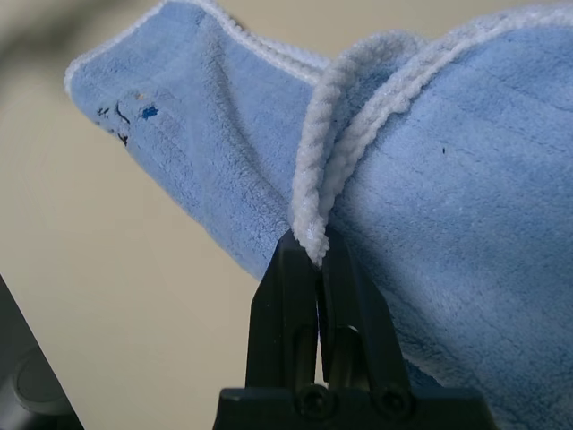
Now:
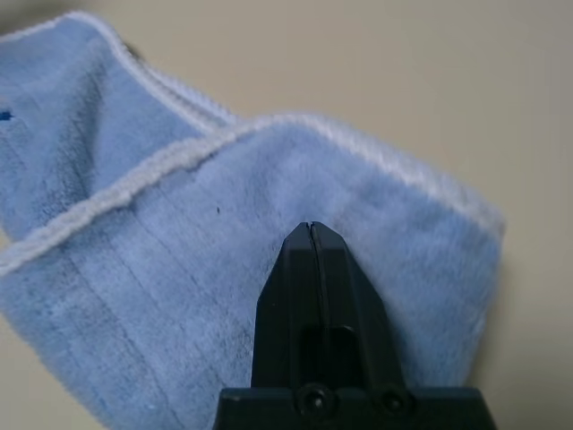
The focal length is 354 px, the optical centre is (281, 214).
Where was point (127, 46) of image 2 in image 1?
[234, 19]
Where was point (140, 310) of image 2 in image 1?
hidden
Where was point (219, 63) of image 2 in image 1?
[328, 15]
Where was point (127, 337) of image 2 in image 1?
hidden
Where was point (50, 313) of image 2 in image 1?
hidden
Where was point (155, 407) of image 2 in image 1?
hidden
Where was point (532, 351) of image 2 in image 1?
out of view
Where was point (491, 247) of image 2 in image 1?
out of view
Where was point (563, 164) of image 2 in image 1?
out of view
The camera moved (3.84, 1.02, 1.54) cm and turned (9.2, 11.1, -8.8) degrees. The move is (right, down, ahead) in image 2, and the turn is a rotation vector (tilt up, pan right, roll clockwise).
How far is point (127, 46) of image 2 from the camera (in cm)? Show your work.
Match in image 1: (234, 19)
Lens distortion: small
Corrected for the turn = (234, 19) rotated by (-9.2, -11.1, 8.8) degrees = (194, 72)
Shift in x = 194 - 127 = 67 px
Pixels from centre = 194 - 281 = -87 px
Depth = (focal length * move right - pixels from centre * move ahead) / shift = (354 * 3.84 - (-87) * 1.54) / 67 = (1359.36 - (-133.98)) / 67 = 1493.34 / 67 = 22.3 cm
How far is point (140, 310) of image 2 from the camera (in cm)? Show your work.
Match in image 1: hidden, so can't triangulate
Depth by eye: about 10.7 cm
